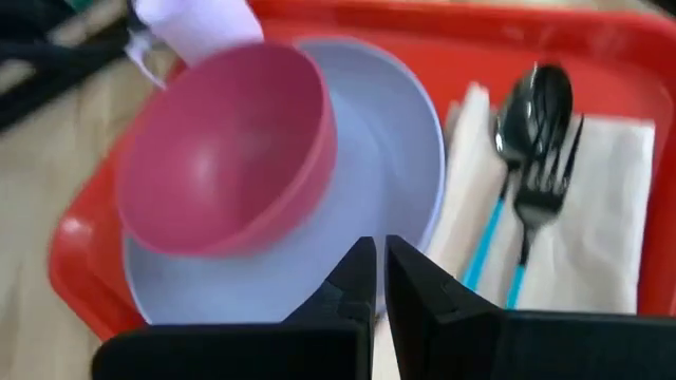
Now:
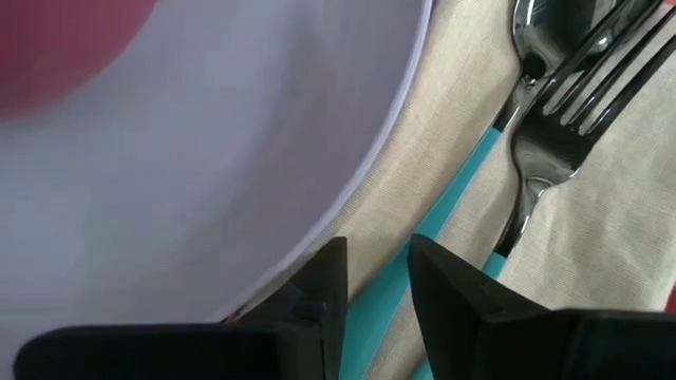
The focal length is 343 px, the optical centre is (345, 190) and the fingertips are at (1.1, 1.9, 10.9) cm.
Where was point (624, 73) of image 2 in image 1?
[561, 159]
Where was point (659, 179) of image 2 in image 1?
[611, 206]
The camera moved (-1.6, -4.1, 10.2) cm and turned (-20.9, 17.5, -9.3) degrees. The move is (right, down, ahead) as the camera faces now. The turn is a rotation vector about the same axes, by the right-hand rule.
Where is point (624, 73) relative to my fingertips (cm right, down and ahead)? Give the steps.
Same point in image 1: (561, 159)
Lens distortion: small
With the camera's turn undone = (561, 159) rotated by (20.9, -17.5, 9.3) degrees = (457, 63)
Disparity in x = 457 - 624 = -167 px
Pixels from centre = 457 - 345 = 112 px
Depth = (focal length · move right - pixels from centre · move ahead) / disparity = (343 · (-1.6) - 112 · 10.2) / (-167) = (-548.8 - 1142.4) / (-167) = -1691.2 / (-167) = 10.1 cm
Right of the camera = (x - centre x) · depth / focal length = (624 - 345) · 10.1 / 343 = 8.2 cm
Down from the camera = (y - centre y) · depth / focal length = (73 - 190) · 10.1 / 343 = -3.4 cm
From the fingertips = (right, down, depth) - fingertips = (8.2, -3.4, 10.1) - (1.1, 1.9, 10.9) = (7.1, -5.3, -0.8) cm
Between the fingers? no
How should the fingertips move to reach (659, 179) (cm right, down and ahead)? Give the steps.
Same point in image 1: (611, 206)
Lens distortion: small
With the camera's turn undone = (611, 206) rotated by (20.9, -17.5, 9.3) degrees = (481, 115)
Disparity in x = 481 - 659 = -178 px
Pixels from centre = 481 - 345 = 136 px
Depth = (focal length · move right - pixels from centre · move ahead) / disparity = (343 · (-1.6) - 136 · 10.2) / (-178) = (-548.8 - 1387.2) / (-178) = -1936 / (-178) = 10.9 cm
Right of the camera = (x - centre x) · depth / focal length = (659 - 345) · 10.9 / 343 = 10.0 cm
Down from the camera = (y - centre y) · depth / focal length = (179 - 190) · 10.9 / 343 = -0.3 cm
From the fingertips = (right, down, depth) - fingertips = (10.0, -0.3, 10.9) - (1.1, 1.9, 10.9) = (8.9, -2.2, 0.0) cm
Between the fingers? no
